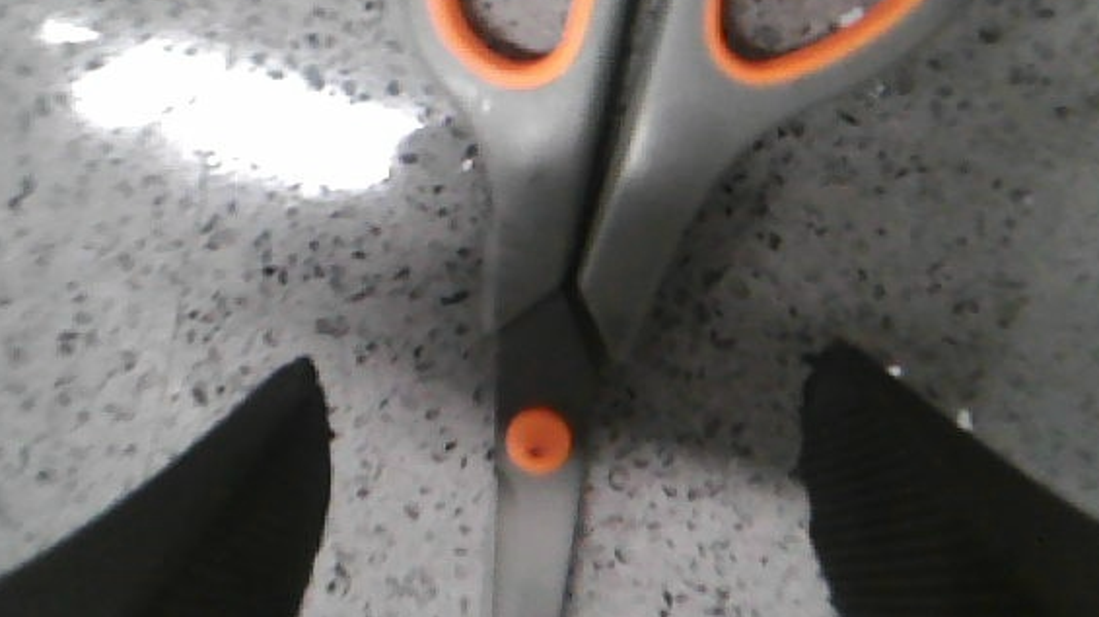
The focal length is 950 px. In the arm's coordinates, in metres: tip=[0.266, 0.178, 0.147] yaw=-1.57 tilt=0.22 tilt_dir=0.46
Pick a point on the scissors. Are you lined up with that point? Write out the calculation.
Scissors: at (588, 218)
Going straight down, the gripper lands at: (596, 349)
Gap right in the image: about -0.001 m
Gap up in the image: about 0.019 m
Image right, in the arm's axes = (cos(yaw), sin(yaw)) = (cos(-1.57), sin(-1.57)) = (0.001, -1.000)
Image up, in the arm's axes = (-sin(yaw), cos(yaw)) = (1.000, 0.001)
Move = gap right * image right + gap up * image up = -0.001 * (0.001, -1.000) + 0.019 * (1.000, 0.001) = (0.019, 0.001) m
New position = tip + move = (0.266, 0.178) + (0.019, 0.001) = (0.285, 0.179) m
Length of the move = sqrt(0.019^2 + 0.001^2) = 0.019 m
Lined up (within 0.02 m)? 0.019 < 0.02, so yes
